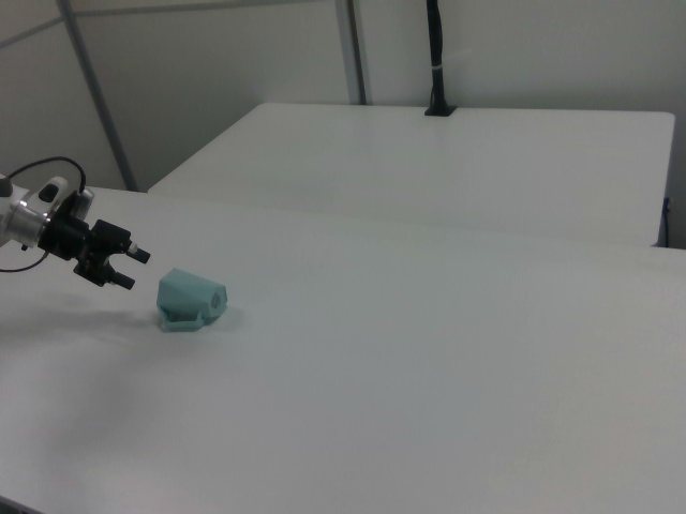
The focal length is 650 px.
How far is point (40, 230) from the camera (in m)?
1.090
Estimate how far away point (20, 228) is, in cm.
108.2
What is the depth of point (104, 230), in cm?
110.8
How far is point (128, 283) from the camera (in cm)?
120.4
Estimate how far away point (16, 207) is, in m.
1.077
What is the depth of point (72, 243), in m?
1.109
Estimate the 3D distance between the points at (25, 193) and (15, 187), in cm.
2.0
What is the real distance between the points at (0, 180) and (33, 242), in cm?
12.9
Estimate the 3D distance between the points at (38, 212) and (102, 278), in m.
0.175
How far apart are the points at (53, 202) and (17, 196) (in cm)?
5.5
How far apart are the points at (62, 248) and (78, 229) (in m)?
0.042
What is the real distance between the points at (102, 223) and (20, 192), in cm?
14.2
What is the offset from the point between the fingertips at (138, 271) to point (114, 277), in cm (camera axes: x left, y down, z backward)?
5.0, 1.2, -1.7
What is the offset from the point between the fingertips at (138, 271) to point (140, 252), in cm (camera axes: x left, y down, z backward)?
-1.6, -3.5, 4.0
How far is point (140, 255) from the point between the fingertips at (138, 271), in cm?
5.7
